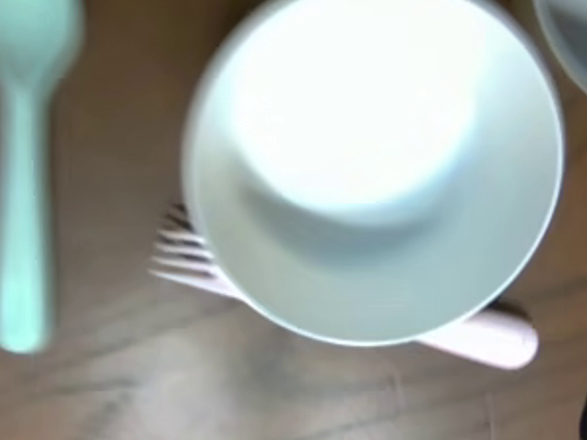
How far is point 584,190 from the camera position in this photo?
0.837ft

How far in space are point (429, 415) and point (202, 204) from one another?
0.147 m

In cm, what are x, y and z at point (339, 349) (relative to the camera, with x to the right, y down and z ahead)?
(1.9, 5.3, 26.8)

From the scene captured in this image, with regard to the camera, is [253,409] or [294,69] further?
[253,409]

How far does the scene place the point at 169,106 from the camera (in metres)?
0.233

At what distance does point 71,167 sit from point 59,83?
0.032 m

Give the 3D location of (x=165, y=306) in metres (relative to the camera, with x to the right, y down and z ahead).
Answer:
(-0.052, 0.034, 0.256)

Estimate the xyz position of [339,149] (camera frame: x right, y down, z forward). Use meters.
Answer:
(0.017, -0.027, 0.242)

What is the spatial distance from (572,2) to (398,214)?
102 millimetres

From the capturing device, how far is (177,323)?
259mm

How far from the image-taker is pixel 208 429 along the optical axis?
0.901 ft

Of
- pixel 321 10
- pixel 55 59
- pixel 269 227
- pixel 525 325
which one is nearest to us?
pixel 321 10

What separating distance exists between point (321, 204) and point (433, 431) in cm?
11.5

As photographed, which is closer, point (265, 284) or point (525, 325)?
point (265, 284)

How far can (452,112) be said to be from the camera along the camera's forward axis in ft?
0.788

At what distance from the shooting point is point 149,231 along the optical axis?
0.247 meters

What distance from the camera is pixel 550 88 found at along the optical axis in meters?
0.196

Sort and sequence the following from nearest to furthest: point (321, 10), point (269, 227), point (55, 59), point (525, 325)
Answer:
point (321, 10), point (55, 59), point (269, 227), point (525, 325)

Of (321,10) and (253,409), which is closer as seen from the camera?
(321,10)

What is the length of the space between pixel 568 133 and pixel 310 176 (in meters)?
0.102

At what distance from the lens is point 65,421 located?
269 millimetres

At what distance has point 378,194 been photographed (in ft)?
0.817

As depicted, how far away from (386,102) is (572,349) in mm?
135
